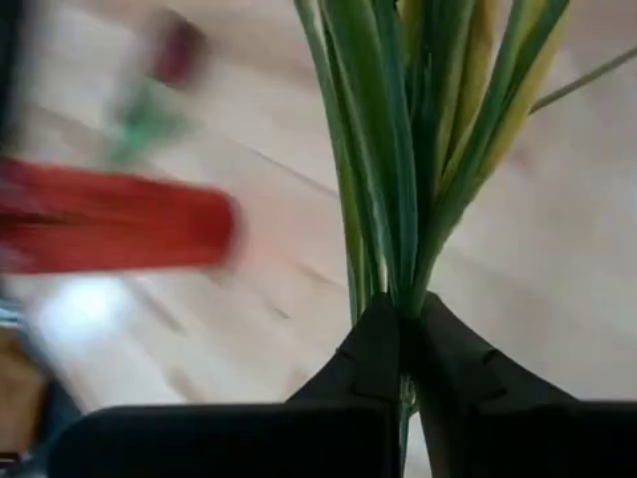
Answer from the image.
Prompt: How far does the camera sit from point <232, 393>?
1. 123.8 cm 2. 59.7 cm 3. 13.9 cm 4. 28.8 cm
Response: 4. 28.8 cm

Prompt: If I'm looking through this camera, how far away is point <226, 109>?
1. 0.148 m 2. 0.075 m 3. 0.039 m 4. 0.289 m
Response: 4. 0.289 m

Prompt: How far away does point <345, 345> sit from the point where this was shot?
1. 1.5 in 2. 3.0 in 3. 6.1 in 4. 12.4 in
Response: 2. 3.0 in

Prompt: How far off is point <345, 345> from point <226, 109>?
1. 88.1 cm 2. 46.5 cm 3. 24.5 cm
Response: 3. 24.5 cm

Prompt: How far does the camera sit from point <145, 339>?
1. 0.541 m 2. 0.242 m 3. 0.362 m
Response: 3. 0.362 m

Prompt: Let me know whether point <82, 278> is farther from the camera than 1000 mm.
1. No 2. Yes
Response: 1. No

